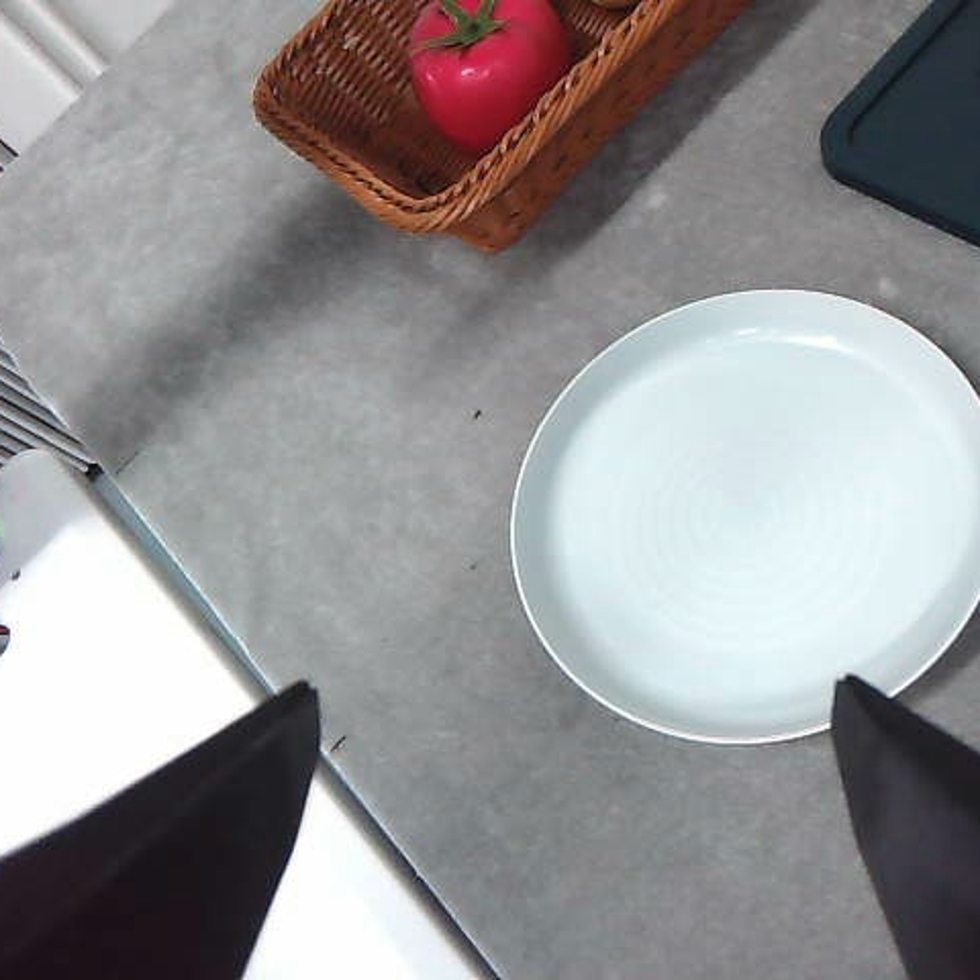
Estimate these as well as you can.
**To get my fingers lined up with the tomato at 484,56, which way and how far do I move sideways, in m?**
Maybe 0.042m left.

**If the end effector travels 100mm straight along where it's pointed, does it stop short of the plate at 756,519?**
yes

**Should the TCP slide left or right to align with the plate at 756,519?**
right

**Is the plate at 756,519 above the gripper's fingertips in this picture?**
Yes.

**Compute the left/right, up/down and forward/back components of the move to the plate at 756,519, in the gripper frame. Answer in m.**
The gripper should go 0.070m right, 0.069m down and 0.225m forward.

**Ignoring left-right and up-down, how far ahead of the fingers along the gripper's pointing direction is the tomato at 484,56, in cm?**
Close to 36.3cm.

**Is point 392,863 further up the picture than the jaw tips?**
No.

